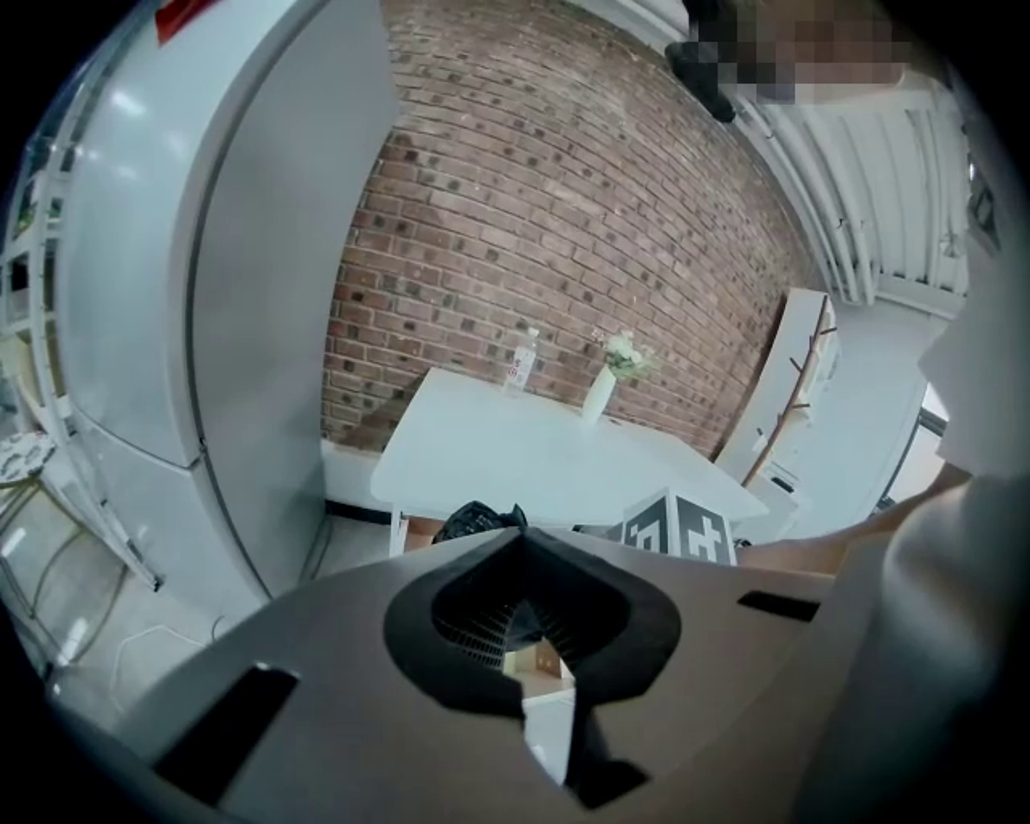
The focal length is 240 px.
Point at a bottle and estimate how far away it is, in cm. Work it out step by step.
Position in the image: (523, 359)
Opposite edges: (510, 393), (536, 329)
Apparent size = √((536 − 510)² + (393 − 329)²) = 69 px
True size ≈ 20.9 cm
Depth = focal length × true size ÷ apparent size = 240 × 20.9 ÷ 69 = 72.7 cm
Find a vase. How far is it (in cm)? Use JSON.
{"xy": [599, 396], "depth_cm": 79.6}
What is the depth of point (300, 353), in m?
0.479
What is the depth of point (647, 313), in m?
0.879
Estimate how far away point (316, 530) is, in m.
0.735
